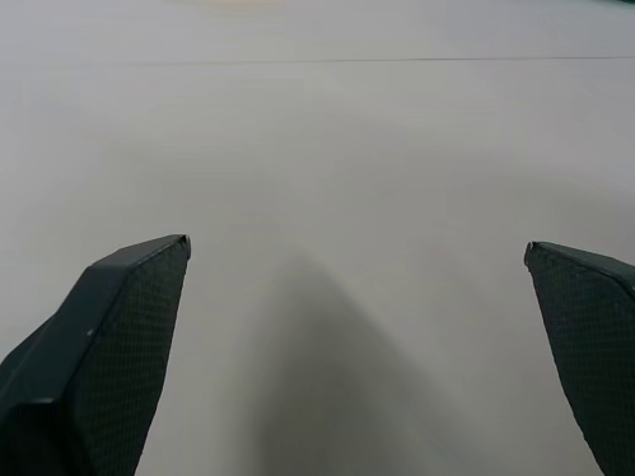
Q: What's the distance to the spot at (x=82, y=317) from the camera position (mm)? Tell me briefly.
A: The spot at (x=82, y=317) appears at a camera distance of 65 mm.
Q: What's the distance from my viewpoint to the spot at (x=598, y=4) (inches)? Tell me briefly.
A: Along the camera's viewing axis, the spot at (x=598, y=4) is 12.4 in out.
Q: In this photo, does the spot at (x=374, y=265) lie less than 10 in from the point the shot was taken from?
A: yes
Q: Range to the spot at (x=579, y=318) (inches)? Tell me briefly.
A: Measured from the camera, the spot at (x=579, y=318) is 3.2 in away.
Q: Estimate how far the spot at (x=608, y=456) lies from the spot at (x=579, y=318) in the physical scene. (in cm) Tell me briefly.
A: Between the spot at (x=579, y=318) and the spot at (x=608, y=456), the distance is 2.1 cm.
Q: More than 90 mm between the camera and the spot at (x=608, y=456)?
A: no
